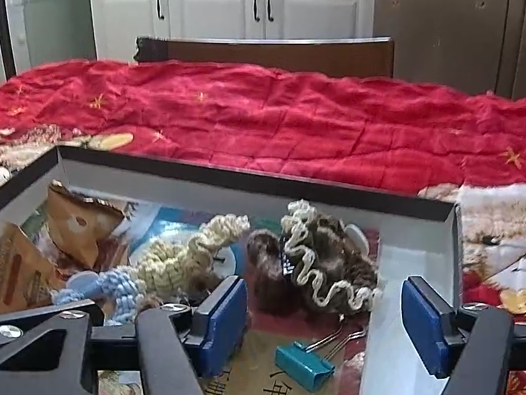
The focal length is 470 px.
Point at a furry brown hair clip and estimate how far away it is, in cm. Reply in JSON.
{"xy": [320, 268], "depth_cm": 23.4}
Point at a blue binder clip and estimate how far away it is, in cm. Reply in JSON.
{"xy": [309, 369], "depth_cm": 20.4}
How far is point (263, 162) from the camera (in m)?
0.40
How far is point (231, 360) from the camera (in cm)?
21.8
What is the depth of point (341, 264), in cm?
24.4
